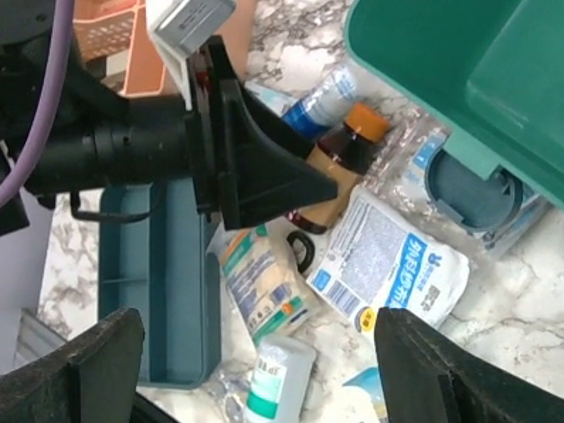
Best lateral move for the gripper to line up with the teal tray @ (563, 31): right.
Best lateral move for the gripper to clear the white bottle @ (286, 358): left.
The vertical direction in the picture that takes the white bottle to the teal tray @ (563, 31) is up.
